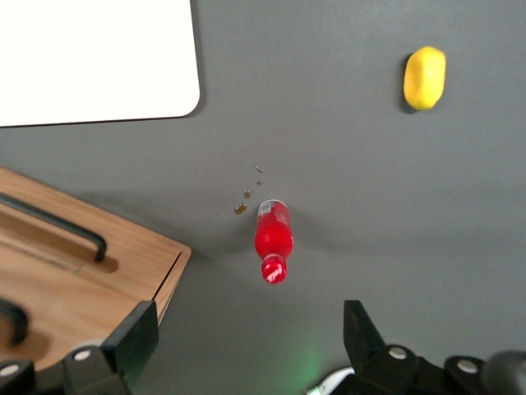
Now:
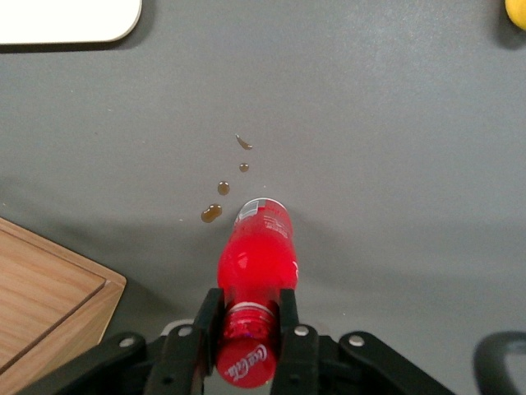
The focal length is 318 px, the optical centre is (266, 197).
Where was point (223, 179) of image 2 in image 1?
[247, 189]
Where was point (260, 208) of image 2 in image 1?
[272, 208]
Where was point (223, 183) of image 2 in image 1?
[246, 191]
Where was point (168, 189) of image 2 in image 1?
[215, 196]
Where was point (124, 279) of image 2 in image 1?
[189, 248]
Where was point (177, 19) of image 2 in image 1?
[220, 100]
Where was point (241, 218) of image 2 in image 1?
[262, 213]
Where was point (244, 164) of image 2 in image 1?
[259, 181]
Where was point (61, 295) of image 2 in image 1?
[164, 258]
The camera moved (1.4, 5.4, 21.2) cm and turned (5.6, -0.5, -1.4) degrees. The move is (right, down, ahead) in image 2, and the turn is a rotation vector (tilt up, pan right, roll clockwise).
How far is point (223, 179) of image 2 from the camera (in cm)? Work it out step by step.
In image 1: (247, 189)
Lens distortion: small
With the camera's turn undone = (247, 189) rotated by (-5.6, 0.5, 1.4) degrees = (250, 220)
Parallax in y = 220 - 179 = 41 px
Pixels from centre = 220 - 197 = 23 px
Depth = (focal length * move down - pixels from centre * move ahead) / parallax = (318 * 5.4 - 23 * 21.2) / 41 = (1717.2 - 487.6) / 41 = 1229.6 / 41 = 30.0 cm
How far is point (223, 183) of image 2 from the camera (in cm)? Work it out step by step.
In image 1: (246, 191)
Lens distortion: small
With the camera's turn undone = (246, 191) rotated by (-5.6, 0.5, 1.4) degrees = (249, 222)
Parallax in y = 222 - 183 = 39 px
Pixels from centre = 222 - 197 = 25 px
Depth = (focal length * move down - pixels from centre * move ahead) / parallax = (318 * 5.4 - 25 * 21.2) / 39 = (1717.2 - 530) / 39 = 1187.2 / 39 = 30.4 cm
